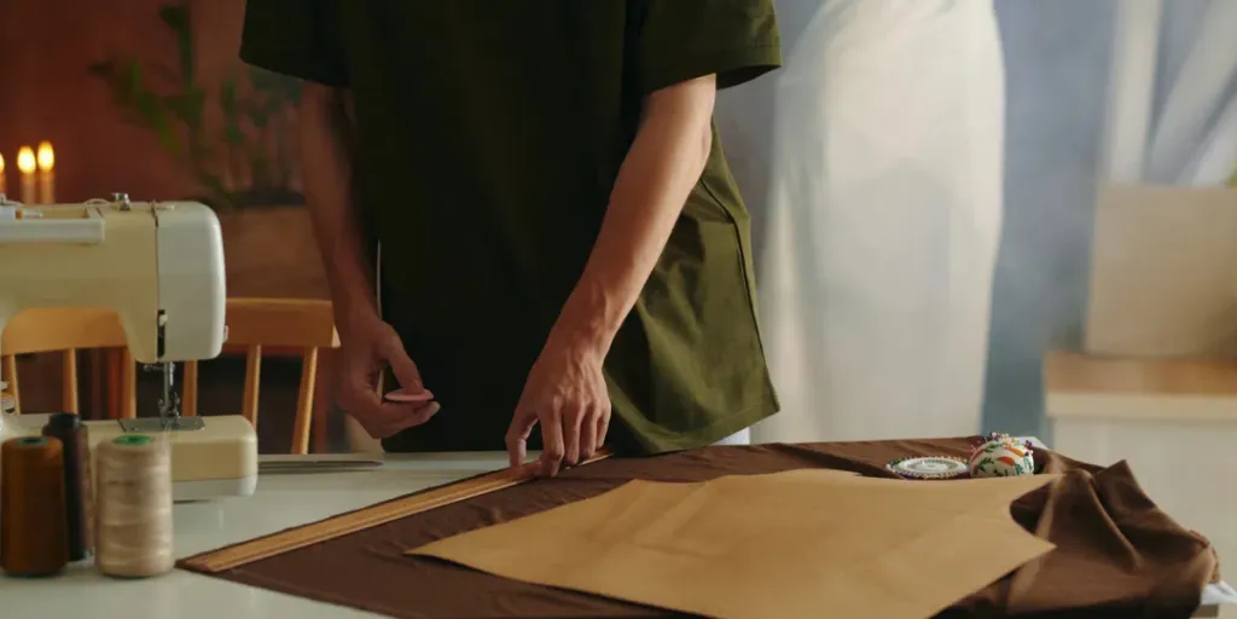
i need the depth for the beige thread spool at (134, 507)
[A] 1.01 m [B] 1.51 m
Answer:
[B] 1.51 m
Tell me how far into the scene the thread spool at (74, 481) sits, measured from the camera.
[A] 0.93 m [B] 1.54 m
Answer:
[B] 1.54 m
Check which of point (375, 265) and point (187, 498) is farther from the camera.
[A] point (187, 498) [B] point (375, 265)
Answer:
[B] point (375, 265)
Give the depth of point (655, 212) relative to the camera.
[A] 2.77 m [B] 1.86 m
Answer:
[B] 1.86 m
Point (634, 206) — depth?
[A] 0.39 m [B] 4.04 m [C] 0.85 m [D] 1.86 m
Answer:
[D] 1.86 m
